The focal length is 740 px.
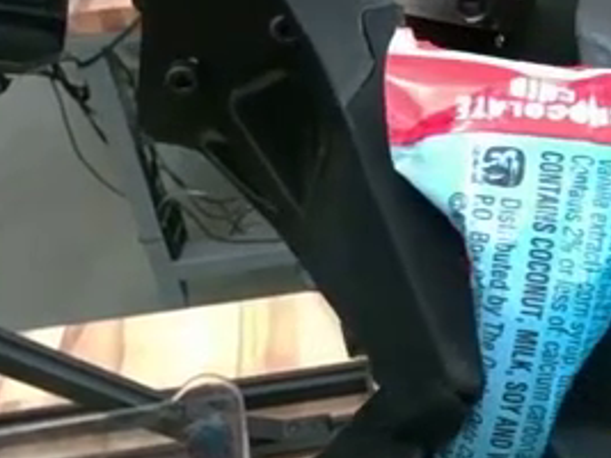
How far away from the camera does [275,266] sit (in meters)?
1.816

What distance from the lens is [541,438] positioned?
3.06 inches

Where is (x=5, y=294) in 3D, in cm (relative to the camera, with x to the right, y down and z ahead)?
(-80.3, 18.1, 213.6)

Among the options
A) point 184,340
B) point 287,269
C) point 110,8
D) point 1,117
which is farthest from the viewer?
point 1,117

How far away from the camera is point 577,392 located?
0.287 ft

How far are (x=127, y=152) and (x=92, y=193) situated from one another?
0.922m

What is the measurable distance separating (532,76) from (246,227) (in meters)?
1.809

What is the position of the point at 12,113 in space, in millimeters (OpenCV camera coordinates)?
(-1097, -434, 3029)

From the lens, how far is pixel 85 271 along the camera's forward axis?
7.091ft

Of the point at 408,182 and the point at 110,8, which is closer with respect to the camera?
the point at 408,182

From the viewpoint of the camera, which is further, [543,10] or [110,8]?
[110,8]

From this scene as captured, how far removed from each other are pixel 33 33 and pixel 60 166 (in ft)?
8.668

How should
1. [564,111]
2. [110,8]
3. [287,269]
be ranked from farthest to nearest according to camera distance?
[287,269], [110,8], [564,111]

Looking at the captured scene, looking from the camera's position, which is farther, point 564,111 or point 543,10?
point 543,10

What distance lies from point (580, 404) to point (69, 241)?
2.313 meters

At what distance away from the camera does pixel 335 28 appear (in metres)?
0.094

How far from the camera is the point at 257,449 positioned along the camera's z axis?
22.62 inches

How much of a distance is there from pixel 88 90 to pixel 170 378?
105.8 centimetres

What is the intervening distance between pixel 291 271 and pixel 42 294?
0.736 meters

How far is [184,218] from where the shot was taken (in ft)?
6.128

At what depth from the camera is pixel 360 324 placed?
0.093 m

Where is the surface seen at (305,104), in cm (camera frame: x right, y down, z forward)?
(0.0, -1.9, 11.7)

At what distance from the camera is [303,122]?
0.116 m
